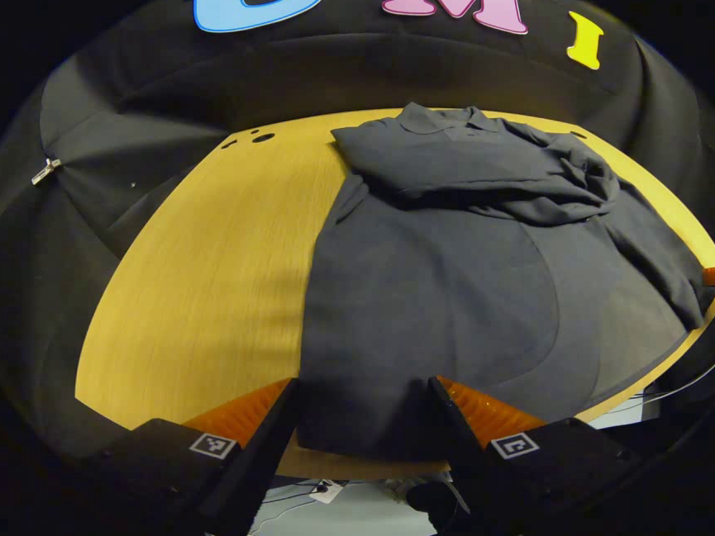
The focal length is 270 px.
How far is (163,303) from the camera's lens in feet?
0.718

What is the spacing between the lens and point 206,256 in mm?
257

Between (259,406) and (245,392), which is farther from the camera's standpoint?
(245,392)

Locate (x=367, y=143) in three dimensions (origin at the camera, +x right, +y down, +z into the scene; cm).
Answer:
(1.4, -21.5, 36.0)

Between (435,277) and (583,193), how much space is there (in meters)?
0.211

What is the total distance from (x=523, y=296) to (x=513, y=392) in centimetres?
8.8

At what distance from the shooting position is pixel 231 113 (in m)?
0.511

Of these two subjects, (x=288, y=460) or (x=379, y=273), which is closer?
(x=288, y=460)

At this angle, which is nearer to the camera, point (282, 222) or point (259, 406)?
point (259, 406)

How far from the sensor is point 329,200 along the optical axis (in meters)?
0.300

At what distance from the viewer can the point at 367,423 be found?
0.447 ft

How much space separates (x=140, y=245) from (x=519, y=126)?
29.27 inches

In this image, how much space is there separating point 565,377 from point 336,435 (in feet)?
0.538

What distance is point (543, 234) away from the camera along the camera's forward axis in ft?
0.716

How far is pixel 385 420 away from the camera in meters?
0.136

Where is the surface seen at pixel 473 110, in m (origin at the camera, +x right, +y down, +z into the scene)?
(0.264, -0.414, 0.464)

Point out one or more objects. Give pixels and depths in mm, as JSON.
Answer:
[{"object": "yellow wooden table", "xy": [200, 277], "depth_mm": 236}, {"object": "dark grey garment", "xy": [448, 286], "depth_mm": 198}]

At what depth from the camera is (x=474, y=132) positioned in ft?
1.349
